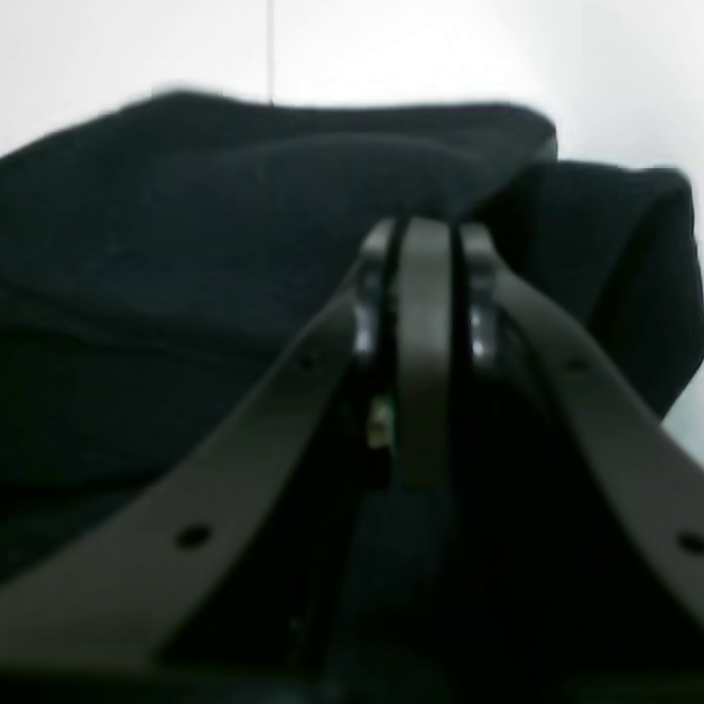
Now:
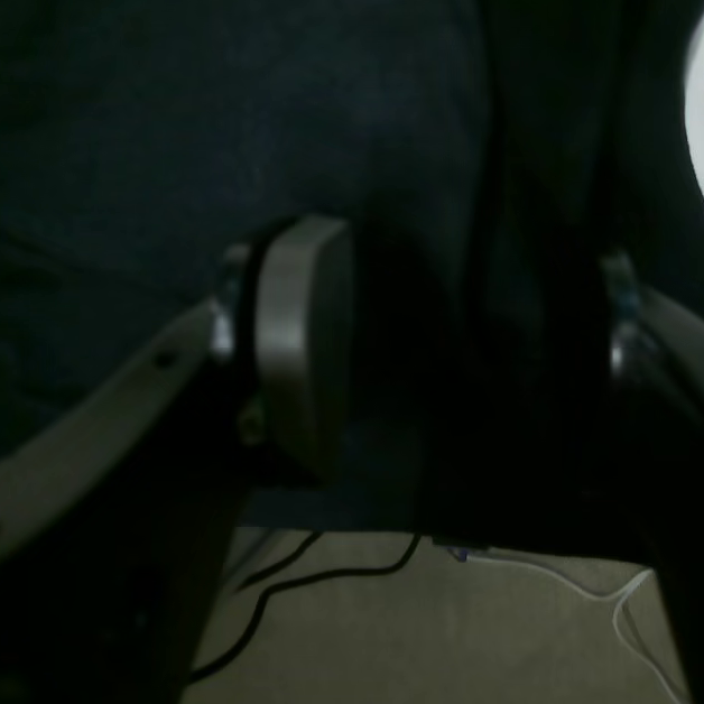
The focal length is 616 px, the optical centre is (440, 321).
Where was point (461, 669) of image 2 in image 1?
out of view
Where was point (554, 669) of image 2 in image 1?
out of view
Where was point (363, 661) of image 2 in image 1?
out of view
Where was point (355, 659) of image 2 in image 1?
out of view
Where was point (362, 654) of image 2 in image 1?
out of view
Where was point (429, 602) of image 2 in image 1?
out of view
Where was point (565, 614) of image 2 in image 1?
out of view
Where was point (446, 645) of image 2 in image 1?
out of view
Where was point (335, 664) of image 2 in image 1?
out of view
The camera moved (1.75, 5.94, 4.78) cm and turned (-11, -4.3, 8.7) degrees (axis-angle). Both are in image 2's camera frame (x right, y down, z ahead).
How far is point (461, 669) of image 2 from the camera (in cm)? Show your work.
Match in image 1: out of view, so can't triangulate
Estimated depth ≈ 109.8 cm
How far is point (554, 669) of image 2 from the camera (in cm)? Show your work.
Match in image 1: out of view, so can't triangulate
Estimated depth ≈ 104.7 cm
